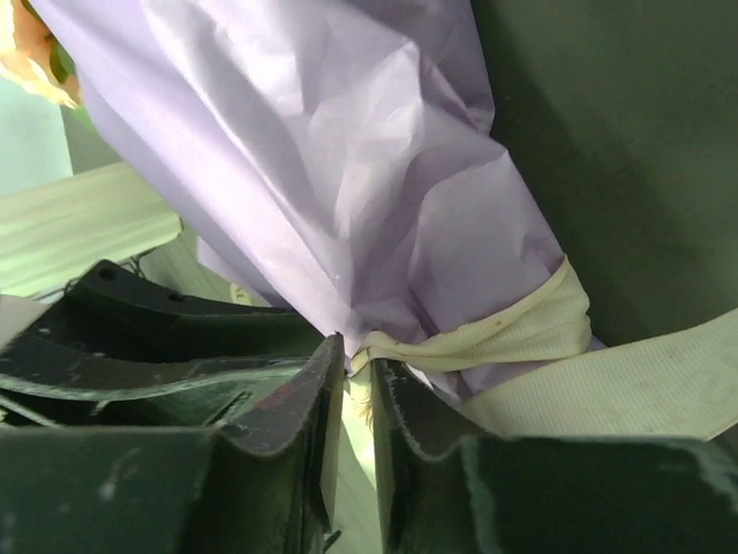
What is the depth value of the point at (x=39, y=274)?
around 35.4 centimeters
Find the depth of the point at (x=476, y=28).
around 13.9 centimeters
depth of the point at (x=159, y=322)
around 19.7 centimeters
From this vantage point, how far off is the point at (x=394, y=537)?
around 7.4 centimeters
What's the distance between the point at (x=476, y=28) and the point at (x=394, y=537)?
around 14.0 centimeters
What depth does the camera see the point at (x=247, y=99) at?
around 12.5 centimeters
